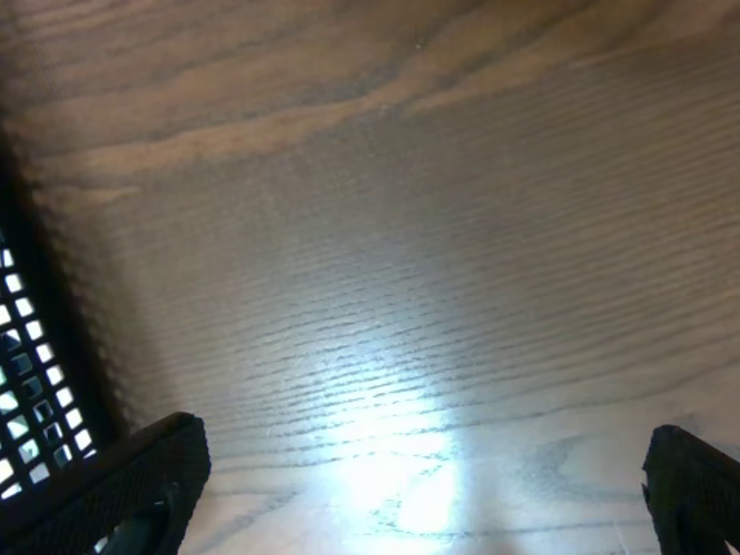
Operator question: is the black basket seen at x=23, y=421 to the gripper's left in this view? Yes or no? Yes
Measured only along the gripper's pointing direction, how far away from the fingertips is the black basket? 10.1 cm
